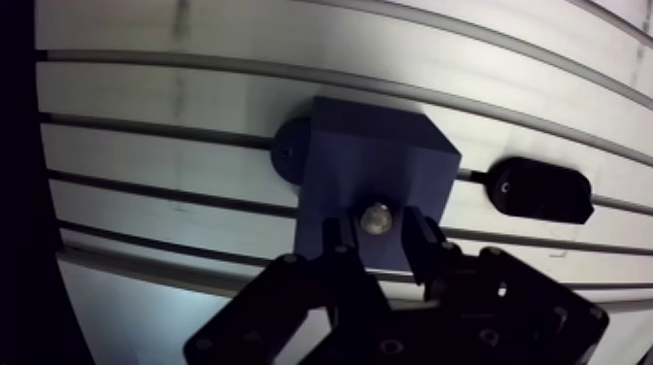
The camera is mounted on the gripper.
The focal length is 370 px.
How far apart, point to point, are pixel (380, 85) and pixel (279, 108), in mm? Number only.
67
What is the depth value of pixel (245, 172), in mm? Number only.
255
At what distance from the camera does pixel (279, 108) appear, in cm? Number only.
23.5
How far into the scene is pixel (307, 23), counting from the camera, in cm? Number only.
21.0
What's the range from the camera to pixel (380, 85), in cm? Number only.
23.2
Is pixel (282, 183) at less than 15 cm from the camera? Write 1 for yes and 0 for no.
0
